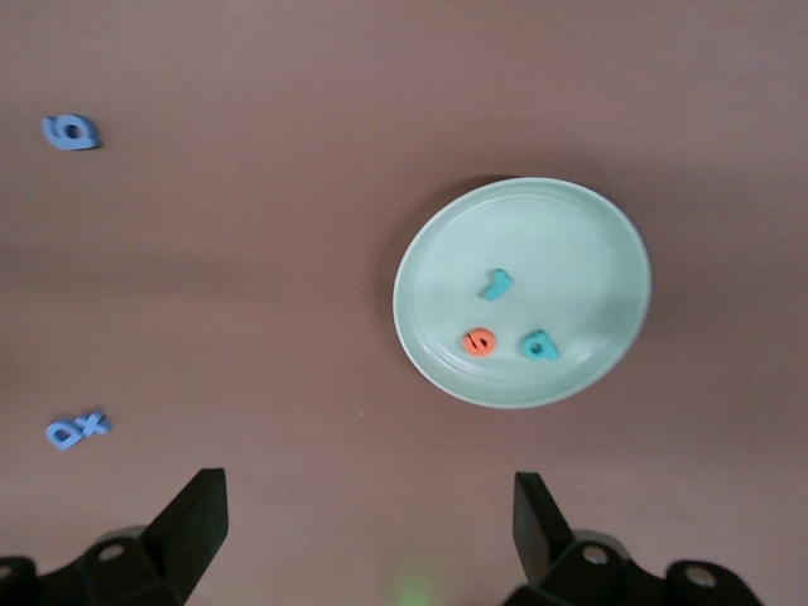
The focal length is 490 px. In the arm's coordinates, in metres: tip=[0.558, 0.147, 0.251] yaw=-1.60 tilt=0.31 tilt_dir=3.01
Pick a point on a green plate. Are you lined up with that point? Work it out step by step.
Green plate: pixel (573, 255)
Going straight down, the gripper lands at: (400, 249)
Error right in the picture ≈ 0.137 m
Error up in the picture ≈ -0.003 m
Picture right, in the arm's axes = (cos(yaw), sin(yaw)) = (cos(-1.60), sin(-1.60)) = (-0.029, -1.000)
Picture up, in the arm's axes = (-sin(yaw), cos(yaw)) = (1.000, -0.029)
Move = error right × picture right + error up × picture up = 0.137 × (-0.029, -1.000) + (-0.003) × (1.000, -0.029) = (-0.007, -0.137) m
Goal = tip + move = (0.558, 0.147) + (-0.007, -0.137) = (0.551, 0.010) m
Length of the move = √((-0.007)² + (-0.137)²) = 0.137 m
Lined up (within 0.02 m)? 0.137 ≥ 0.02, so no
